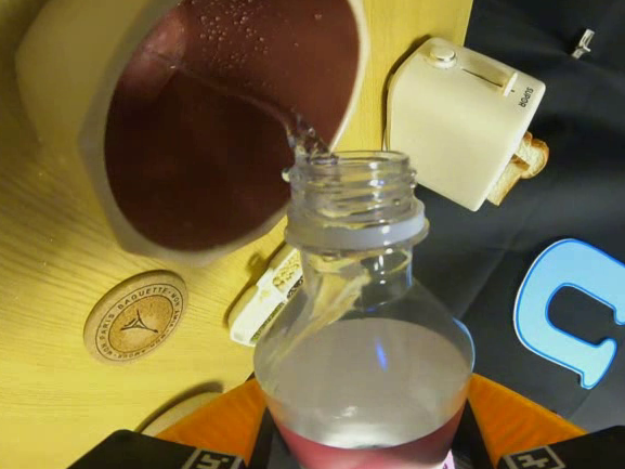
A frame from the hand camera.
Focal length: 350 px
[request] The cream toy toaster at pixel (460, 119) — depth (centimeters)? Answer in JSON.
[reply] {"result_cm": 31.8}
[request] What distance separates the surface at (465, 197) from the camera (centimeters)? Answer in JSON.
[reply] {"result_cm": 43.5}
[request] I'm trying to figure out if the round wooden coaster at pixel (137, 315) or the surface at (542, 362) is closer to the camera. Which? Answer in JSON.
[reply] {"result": "round wooden coaster at pixel (137, 315)"}
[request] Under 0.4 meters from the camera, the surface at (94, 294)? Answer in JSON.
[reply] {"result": true}
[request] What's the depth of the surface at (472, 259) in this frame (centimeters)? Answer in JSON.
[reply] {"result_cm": 62.2}
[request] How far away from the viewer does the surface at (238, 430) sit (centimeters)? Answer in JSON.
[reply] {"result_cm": 9.7}
